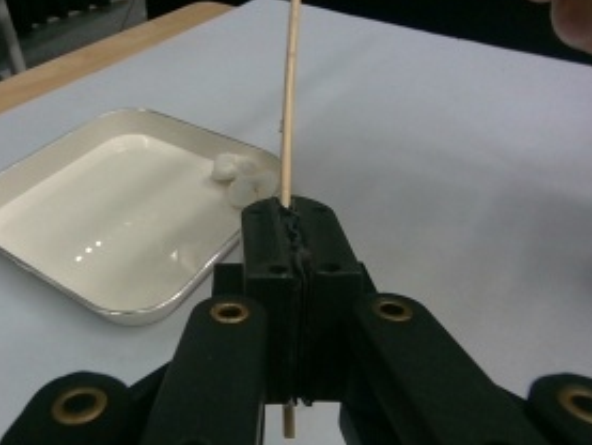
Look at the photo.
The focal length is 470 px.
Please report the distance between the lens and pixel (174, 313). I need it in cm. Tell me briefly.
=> Looking through the camera, pixel (174, 313) is about 22.3 cm away.
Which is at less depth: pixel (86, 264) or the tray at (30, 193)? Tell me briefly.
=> Checking pixel (86, 264) against the tray at (30, 193), the one with less depth is pixel (86, 264).
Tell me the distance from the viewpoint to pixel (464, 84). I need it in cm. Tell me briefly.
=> Seen from the camera, pixel (464, 84) lies at a depth of 43.6 cm.
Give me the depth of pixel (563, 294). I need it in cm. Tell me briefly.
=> The z-distance from the camera to pixel (563, 294) is 25.8 cm.
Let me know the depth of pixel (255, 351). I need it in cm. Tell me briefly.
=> Along the camera's viewing axis, pixel (255, 351) is 6.2 cm out.
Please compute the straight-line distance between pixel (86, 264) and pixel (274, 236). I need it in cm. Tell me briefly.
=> The vector from pixel (86, 264) to pixel (274, 236) has a length of 18.6 cm.
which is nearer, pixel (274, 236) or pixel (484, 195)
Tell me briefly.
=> Between pixel (274, 236) and pixel (484, 195), the one that comes first in depth is pixel (274, 236).
